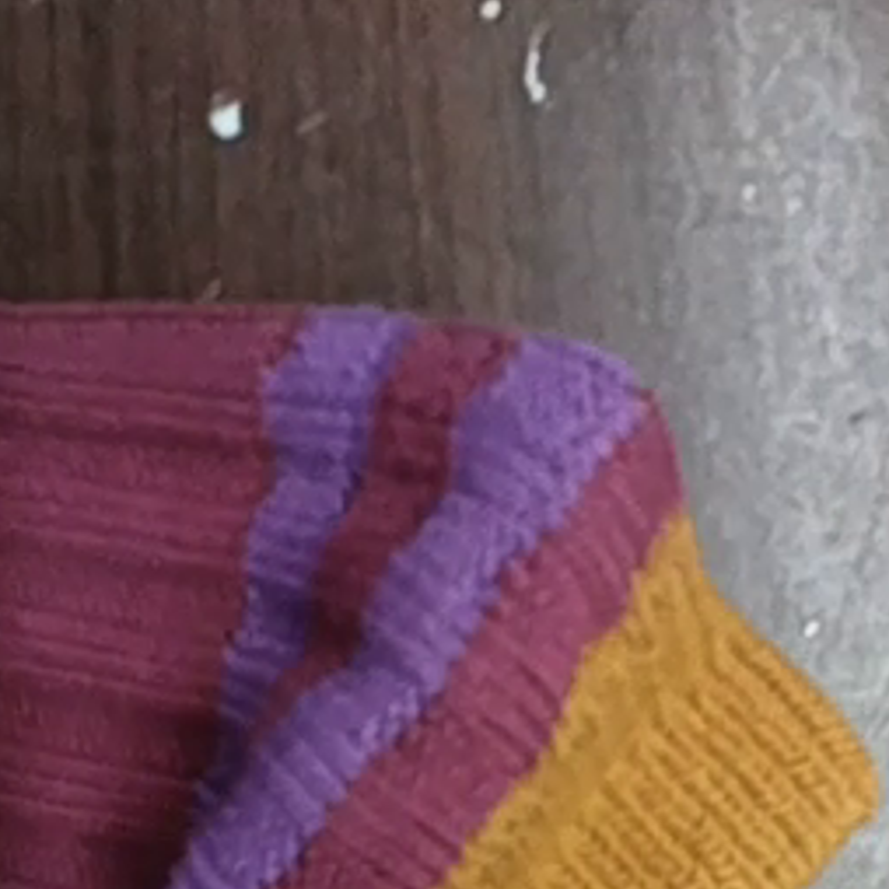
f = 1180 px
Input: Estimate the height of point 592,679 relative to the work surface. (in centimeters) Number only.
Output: 1.8
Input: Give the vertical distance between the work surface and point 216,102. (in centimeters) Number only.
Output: 0.0
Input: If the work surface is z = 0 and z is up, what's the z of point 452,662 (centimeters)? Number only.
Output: 2.2
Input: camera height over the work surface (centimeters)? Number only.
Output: 10.6
